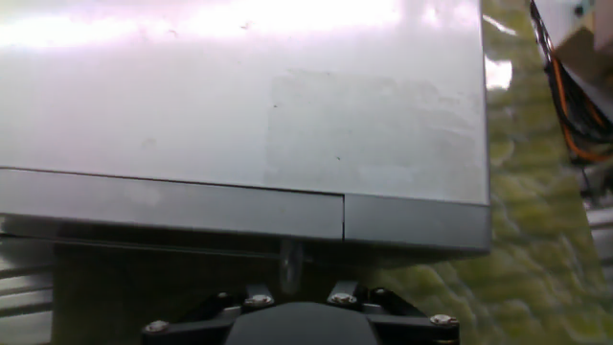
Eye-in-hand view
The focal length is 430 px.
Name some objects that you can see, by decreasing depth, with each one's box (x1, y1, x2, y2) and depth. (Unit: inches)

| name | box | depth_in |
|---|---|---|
| black and orange cable | [552, 58, 613, 162] | 20.6 |
| silver metal box | [0, 0, 490, 254] | 9.4 |

